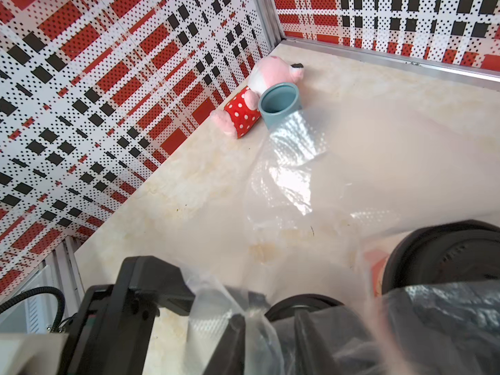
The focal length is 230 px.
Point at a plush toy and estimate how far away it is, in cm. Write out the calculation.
Pixel: (236, 119)
Endpoints: (220, 128), (286, 63)
Size in the image = √((286 - 220)² + (128 - 63)²) = 93 px
True size ≈ 17.5 cm
Depth = focal length × true size / size in the image = 230 × 17.5 / 93 = 43.3 cm
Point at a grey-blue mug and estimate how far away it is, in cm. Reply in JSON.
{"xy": [279, 101], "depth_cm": 43.9}
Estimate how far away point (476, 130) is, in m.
0.335
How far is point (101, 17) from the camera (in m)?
0.426
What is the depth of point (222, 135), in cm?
53.2
